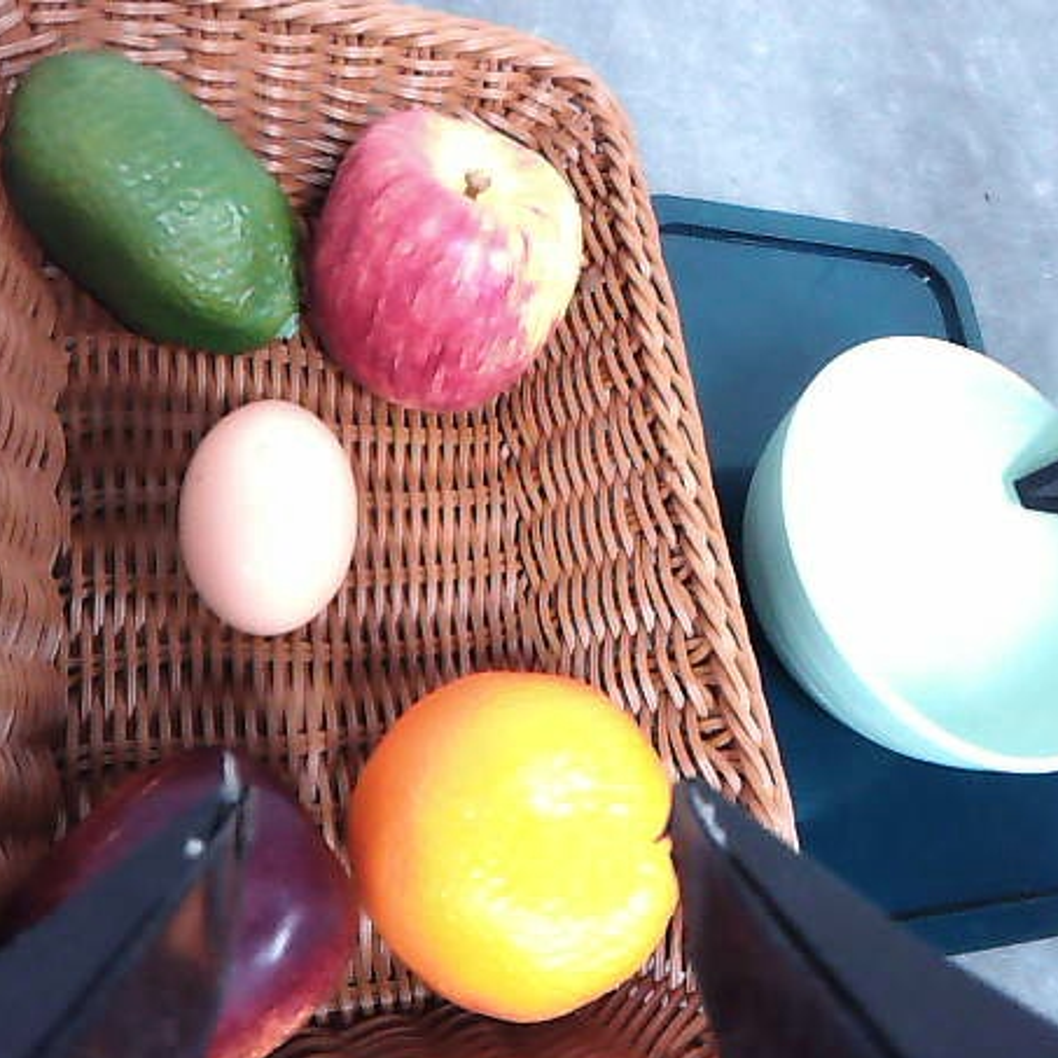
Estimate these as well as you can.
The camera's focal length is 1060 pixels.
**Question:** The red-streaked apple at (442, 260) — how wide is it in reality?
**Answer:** ~6.7 cm.

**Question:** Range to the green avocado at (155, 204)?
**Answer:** ~25.4 cm.

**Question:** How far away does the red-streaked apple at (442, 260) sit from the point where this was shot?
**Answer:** ~25.8 cm.

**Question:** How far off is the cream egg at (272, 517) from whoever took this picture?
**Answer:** ~25.0 cm.

